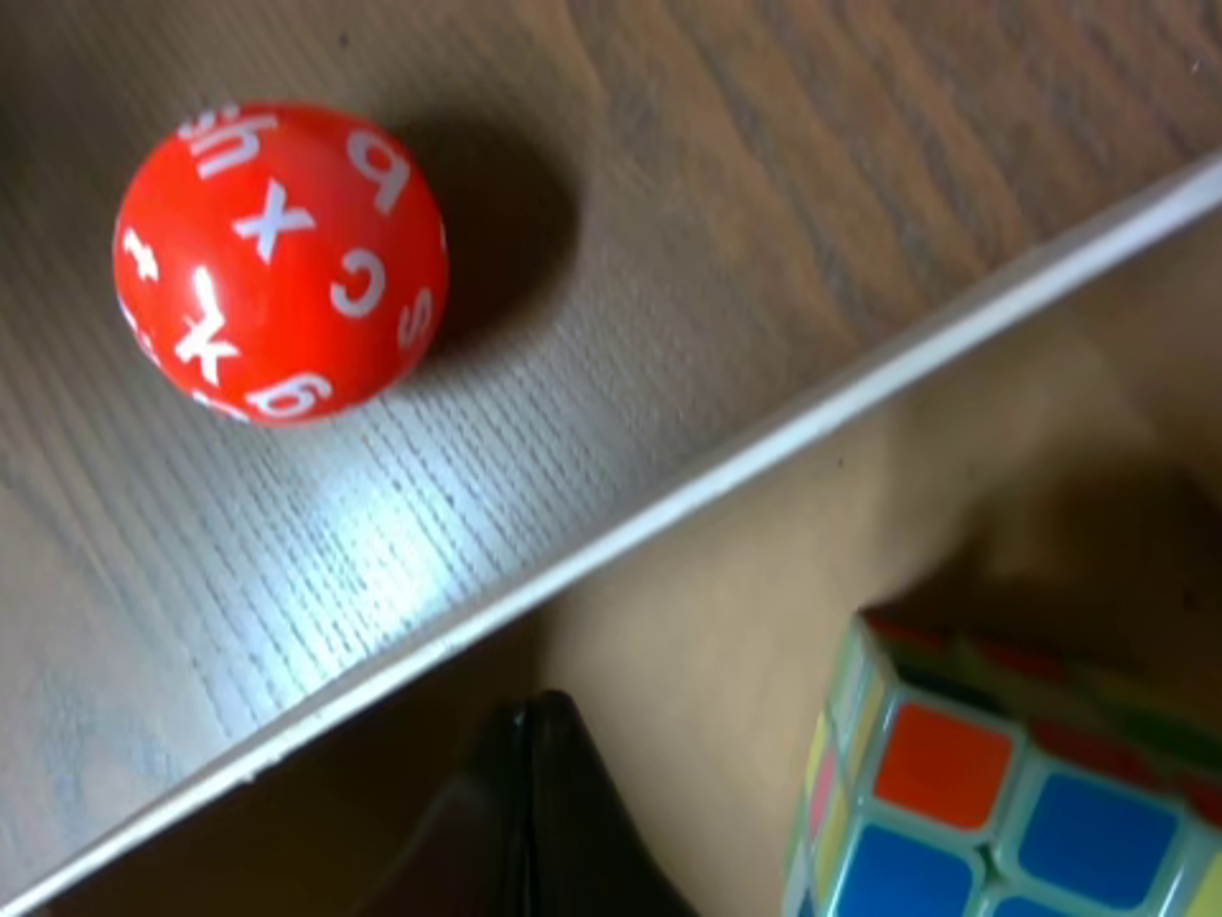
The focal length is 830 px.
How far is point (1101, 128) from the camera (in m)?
0.15
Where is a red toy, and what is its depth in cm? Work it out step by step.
Position in the image: (281, 243)
Endpoints: (115, 264), (446, 264)
Span in pixels = 446 − 115 = 331 px
Real span ≈ 6.0 cm
Distance from the camera = focal length × real span / span in pixels = 830 × 6.0 / 331 = 15.0 cm
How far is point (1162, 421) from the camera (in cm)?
15.1
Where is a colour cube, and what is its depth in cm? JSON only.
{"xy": [1027, 793], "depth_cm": 11.3}
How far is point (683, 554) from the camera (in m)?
0.18
